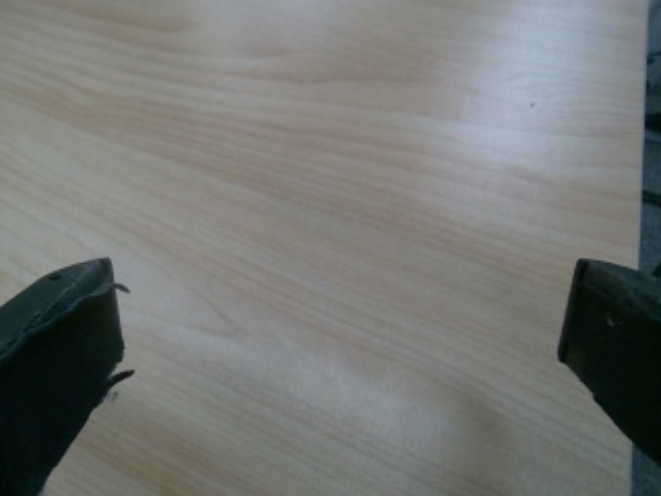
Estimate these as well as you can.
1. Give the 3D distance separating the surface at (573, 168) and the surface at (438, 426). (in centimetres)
10.9 cm
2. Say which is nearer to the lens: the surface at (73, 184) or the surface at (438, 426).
the surface at (438, 426)
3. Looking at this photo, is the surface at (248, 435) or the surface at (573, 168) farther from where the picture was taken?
the surface at (573, 168)
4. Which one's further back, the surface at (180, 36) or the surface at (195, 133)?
the surface at (180, 36)
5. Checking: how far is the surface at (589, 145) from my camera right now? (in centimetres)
17.4 cm
